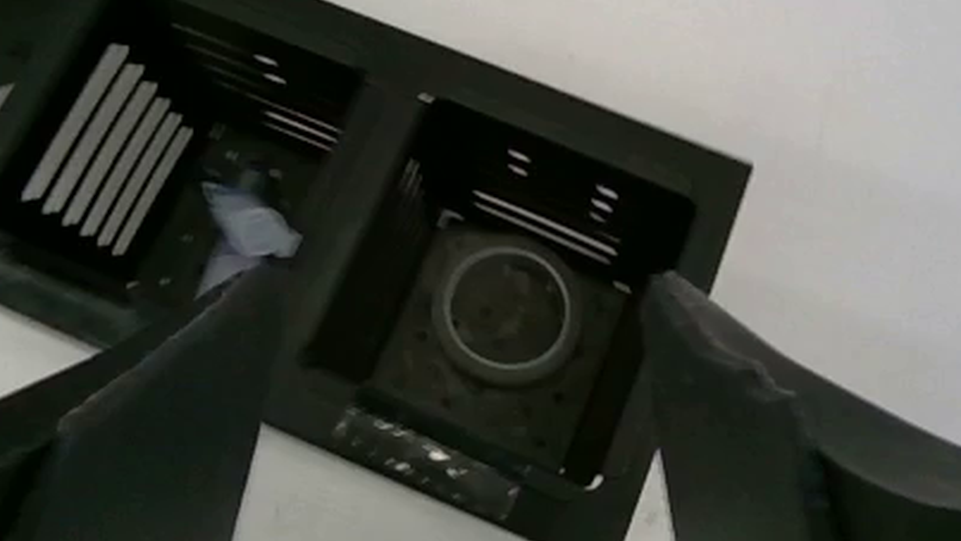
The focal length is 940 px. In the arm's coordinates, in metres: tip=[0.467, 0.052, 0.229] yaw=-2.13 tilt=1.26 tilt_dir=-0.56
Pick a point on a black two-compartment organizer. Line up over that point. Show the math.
Black two-compartment organizer: pixel (344, 203)
Spot straight below the gripper: (467, 443)
Gap right in the picture ≈ -0.031 m
Gap up in the picture ≈ 0.043 m
Picture right, in the arm's axes = (cos(yaw), sin(yaw)) = (cos(-2.13), sin(-2.13)) = (-0.531, -0.848)
Picture up, in the arm's axes = (-sin(yaw), cos(yaw)) = (0.848, -0.531)
Move = gap right * picture right + gap up * picture up = -0.031 * (-0.531, -0.848) + 0.043 * (0.848, -0.531) = (0.053, 0.003) m
Target = tip + move = (0.467, 0.052) + (0.053, 0.003) = (0.520, 0.055) m
Distance to move = sqrt(0.053^2 + 0.003^2) = 0.053 m
Already lined up (within 0.02 m)? 0.053 >= 0.02, so no
